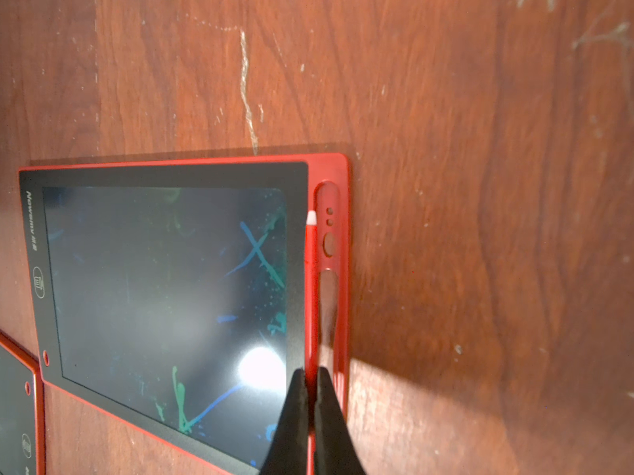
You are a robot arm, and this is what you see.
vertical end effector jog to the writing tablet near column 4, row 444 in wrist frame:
down: 6.6 in
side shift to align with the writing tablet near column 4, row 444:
left: 10.6 in
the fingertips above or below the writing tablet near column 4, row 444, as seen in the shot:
above
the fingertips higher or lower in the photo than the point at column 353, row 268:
lower
